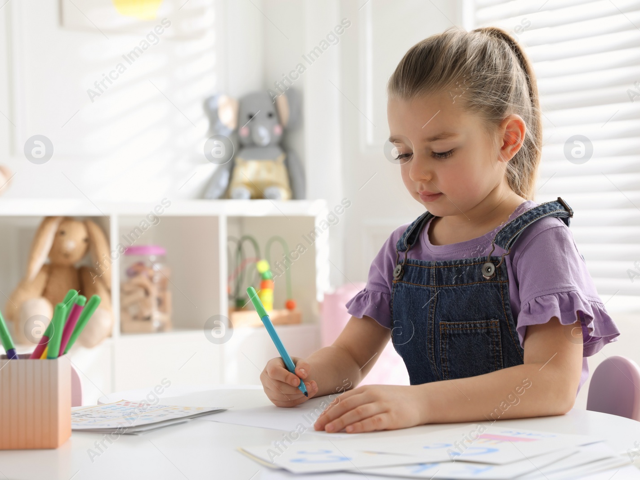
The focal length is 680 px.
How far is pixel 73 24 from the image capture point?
88.1 inches

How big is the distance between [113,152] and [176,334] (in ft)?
2.27

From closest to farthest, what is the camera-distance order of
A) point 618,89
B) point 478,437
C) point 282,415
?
point 478,437 → point 282,415 → point 618,89

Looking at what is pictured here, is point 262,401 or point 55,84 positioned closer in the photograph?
point 262,401

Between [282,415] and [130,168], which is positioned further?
[130,168]

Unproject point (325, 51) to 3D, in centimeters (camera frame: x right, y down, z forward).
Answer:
(2, -68, 244)

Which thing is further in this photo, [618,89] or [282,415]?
[618,89]

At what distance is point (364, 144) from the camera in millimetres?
2403

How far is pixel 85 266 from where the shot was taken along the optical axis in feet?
6.69

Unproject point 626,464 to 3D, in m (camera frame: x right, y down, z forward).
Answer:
(0.25, 0.19, 0.57)

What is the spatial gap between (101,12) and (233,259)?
97 centimetres

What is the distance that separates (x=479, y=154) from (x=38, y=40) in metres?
1.77

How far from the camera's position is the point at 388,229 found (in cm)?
230

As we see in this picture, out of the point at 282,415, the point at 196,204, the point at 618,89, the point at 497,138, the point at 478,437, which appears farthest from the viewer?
the point at 196,204

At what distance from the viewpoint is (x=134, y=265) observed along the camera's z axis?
2108mm

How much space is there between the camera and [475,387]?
73 cm

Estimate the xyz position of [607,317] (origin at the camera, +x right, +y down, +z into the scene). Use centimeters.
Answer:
(34, 9, 80)

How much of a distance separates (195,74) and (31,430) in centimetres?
204

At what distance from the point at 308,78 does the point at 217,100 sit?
0.34 m

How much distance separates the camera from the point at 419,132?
0.89 meters

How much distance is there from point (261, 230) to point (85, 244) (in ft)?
2.33

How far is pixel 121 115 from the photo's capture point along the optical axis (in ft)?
7.62

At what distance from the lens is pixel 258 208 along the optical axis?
2.21 meters
